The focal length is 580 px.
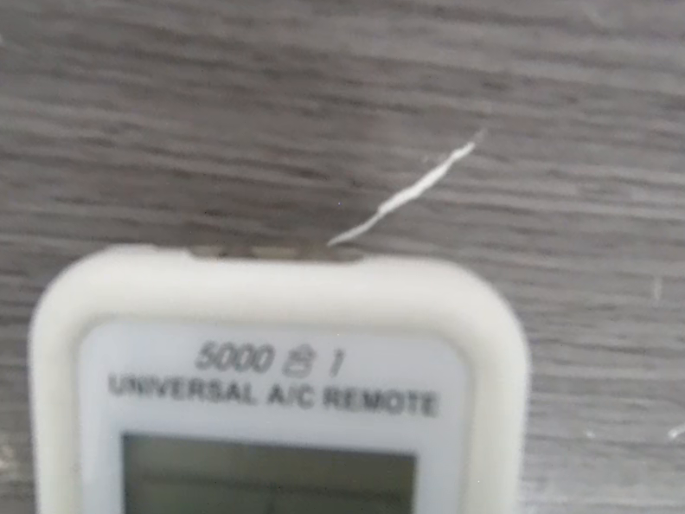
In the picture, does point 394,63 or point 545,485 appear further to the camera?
point 545,485

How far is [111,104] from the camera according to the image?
2.76 inches

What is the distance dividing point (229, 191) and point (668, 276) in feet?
0.217

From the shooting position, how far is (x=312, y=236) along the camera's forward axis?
0.080 metres

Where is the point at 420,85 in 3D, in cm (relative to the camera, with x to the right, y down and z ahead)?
(0.9, -2.0, 7.9)

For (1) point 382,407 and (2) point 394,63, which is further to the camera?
(2) point 394,63

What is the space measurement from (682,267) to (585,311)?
1.5 cm

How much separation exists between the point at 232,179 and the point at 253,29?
0.056ft

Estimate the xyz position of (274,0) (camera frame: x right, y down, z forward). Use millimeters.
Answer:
(-9, -29, 72)

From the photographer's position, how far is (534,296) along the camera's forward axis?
9.0 cm

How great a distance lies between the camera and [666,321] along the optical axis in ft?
0.316

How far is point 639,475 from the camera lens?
0.103 m

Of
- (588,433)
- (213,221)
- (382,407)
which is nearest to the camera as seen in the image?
(382,407)

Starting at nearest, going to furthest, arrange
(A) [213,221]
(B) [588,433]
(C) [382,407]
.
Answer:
(C) [382,407] → (A) [213,221] → (B) [588,433]

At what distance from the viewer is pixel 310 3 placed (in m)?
0.073

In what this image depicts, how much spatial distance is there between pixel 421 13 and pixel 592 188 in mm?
33

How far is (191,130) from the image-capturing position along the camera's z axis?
73mm

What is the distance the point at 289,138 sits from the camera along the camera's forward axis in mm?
76

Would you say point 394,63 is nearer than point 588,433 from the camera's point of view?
Yes

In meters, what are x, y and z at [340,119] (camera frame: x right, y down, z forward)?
(-0.001, -0.016, 0.077)

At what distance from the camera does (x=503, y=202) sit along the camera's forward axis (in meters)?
0.086
